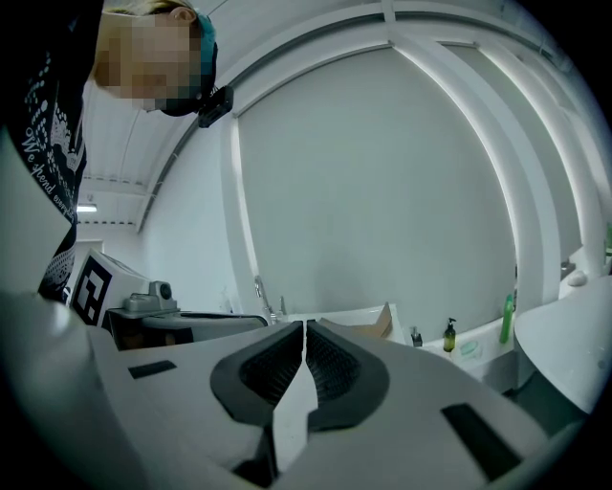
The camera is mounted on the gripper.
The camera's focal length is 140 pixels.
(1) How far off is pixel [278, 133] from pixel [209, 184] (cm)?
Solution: approx. 60.4 cm
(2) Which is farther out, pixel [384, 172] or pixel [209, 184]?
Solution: pixel [209, 184]
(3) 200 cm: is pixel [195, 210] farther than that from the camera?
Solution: no
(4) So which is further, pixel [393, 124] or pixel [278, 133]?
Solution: pixel [278, 133]
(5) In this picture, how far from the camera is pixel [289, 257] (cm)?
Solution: approx. 83.6 cm
